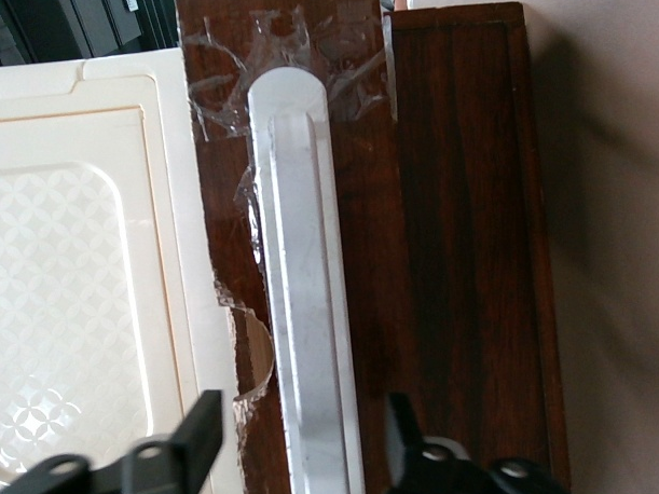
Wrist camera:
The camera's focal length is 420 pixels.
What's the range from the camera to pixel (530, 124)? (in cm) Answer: Maybe 26 cm.
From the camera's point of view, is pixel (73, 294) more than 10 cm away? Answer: Yes
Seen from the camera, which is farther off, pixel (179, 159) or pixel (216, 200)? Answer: pixel (179, 159)
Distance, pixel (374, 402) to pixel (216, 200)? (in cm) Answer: I get 11 cm.
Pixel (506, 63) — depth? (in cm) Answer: 25 cm or so.
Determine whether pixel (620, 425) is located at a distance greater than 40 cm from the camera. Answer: No
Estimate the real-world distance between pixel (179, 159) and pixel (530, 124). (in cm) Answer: Best guess: 22 cm.
